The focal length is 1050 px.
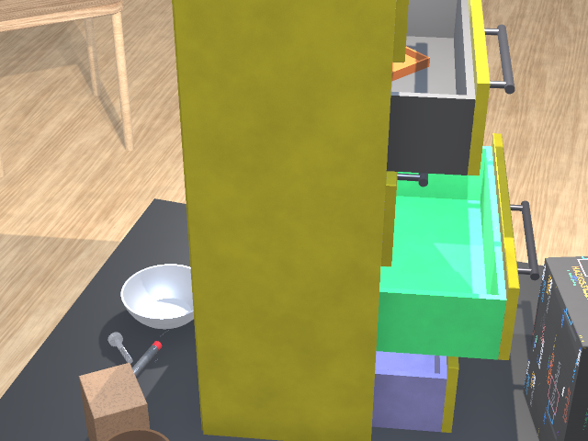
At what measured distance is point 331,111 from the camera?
1013mm

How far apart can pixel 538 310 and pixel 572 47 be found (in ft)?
8.614

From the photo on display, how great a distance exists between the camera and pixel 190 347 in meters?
1.414

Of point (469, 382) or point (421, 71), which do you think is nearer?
point (421, 71)

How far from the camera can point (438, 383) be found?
1223 millimetres

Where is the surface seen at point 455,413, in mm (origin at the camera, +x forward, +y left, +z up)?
(1310, -202, -242)

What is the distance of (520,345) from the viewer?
141.6cm

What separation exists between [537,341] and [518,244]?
1461 mm

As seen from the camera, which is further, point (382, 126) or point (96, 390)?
point (96, 390)

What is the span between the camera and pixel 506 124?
3223 millimetres

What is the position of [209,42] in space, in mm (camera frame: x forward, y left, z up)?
(986, 80, 167)

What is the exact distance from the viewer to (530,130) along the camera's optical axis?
319.4 cm

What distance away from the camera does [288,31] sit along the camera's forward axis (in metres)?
0.971

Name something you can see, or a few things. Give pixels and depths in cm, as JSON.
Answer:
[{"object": "marker", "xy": [146, 357], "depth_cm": 138.0}, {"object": "bowl", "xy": [160, 296], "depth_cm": 149.4}]

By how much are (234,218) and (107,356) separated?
1.315ft

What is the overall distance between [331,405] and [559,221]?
1700 millimetres

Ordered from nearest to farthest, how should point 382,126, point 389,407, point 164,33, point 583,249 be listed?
point 382,126 → point 389,407 → point 583,249 → point 164,33

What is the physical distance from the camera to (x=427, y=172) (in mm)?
1065
